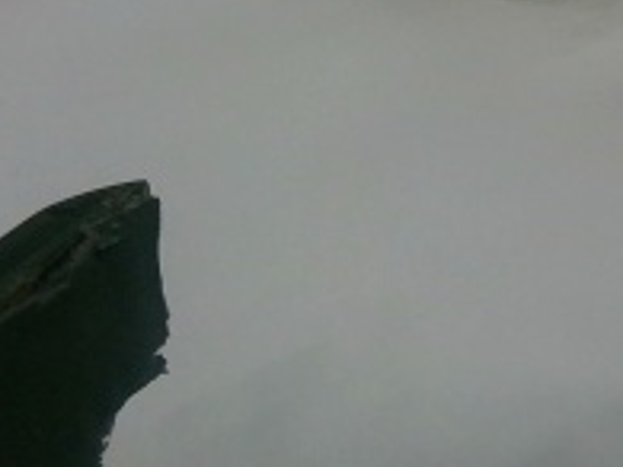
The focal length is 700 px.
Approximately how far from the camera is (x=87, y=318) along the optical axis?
7.7cm

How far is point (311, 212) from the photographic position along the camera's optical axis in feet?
0.718

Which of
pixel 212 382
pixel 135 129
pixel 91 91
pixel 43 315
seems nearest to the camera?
pixel 43 315

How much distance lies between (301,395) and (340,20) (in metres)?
0.184

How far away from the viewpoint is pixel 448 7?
0.299 metres

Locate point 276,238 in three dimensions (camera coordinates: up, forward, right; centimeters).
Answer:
(-0.1, 21.3, -1.0)

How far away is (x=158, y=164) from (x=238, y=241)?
49 millimetres

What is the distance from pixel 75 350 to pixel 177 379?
111mm

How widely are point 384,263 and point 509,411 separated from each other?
5.7 cm

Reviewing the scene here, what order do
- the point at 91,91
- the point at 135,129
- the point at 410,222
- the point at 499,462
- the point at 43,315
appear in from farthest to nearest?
the point at 91,91, the point at 135,129, the point at 410,222, the point at 499,462, the point at 43,315

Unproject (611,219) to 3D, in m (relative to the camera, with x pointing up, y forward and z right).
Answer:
(0.004, 0.199, 0.091)

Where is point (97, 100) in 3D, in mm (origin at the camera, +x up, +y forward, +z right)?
(51, 278, -79)

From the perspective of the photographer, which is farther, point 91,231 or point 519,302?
point 519,302

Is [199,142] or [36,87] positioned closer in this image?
[199,142]

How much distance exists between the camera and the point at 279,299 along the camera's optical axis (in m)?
0.196

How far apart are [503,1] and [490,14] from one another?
1.3cm

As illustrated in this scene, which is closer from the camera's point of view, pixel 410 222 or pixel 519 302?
pixel 519 302

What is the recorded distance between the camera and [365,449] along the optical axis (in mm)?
162

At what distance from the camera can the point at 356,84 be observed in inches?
10.41

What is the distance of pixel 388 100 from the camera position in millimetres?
255

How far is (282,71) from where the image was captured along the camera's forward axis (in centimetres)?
27.6

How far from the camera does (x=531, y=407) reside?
0.161 meters

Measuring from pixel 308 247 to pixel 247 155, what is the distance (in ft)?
0.165
